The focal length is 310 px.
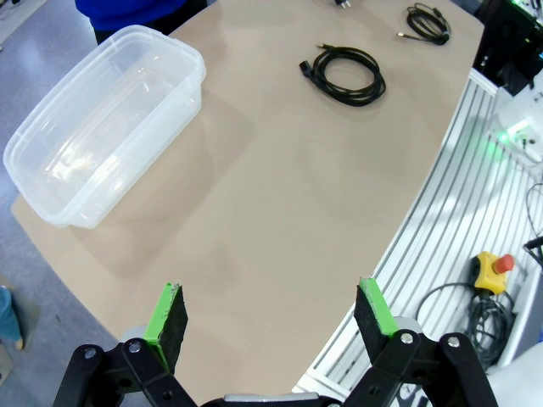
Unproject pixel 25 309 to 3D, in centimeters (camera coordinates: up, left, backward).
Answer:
(-52.7, 128.5, -118.4)

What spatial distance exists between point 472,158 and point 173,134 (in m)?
0.717

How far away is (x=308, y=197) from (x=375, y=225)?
11.6 cm

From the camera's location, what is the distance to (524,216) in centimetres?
64.1

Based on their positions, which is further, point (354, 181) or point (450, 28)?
point (450, 28)

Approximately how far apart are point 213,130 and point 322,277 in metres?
0.298

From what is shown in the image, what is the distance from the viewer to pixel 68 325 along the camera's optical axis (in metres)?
1.187

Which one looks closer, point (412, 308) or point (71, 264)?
point (71, 264)

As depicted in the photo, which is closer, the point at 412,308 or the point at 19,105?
the point at 412,308

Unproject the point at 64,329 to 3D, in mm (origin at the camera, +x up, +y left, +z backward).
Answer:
(-583, 1006, -1178)

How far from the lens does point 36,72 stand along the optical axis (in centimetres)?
164.7

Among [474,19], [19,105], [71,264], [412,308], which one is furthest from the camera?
[19,105]

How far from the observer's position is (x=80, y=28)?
177.0cm

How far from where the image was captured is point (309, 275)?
0.439 m

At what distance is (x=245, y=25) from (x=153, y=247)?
49.7cm

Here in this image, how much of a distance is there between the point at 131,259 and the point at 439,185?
2.176 ft

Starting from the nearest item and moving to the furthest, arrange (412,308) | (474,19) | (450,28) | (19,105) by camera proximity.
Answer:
(412,308) < (450,28) < (474,19) < (19,105)

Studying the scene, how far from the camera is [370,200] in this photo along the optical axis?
47.8 cm

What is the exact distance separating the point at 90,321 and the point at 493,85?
189.7 cm

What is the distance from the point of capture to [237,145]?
49.6 cm

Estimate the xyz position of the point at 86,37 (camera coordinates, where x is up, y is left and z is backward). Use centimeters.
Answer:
(127.2, 136.7, -173.2)

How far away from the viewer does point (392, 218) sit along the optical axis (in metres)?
0.470

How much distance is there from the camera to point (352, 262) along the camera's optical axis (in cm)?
44.7
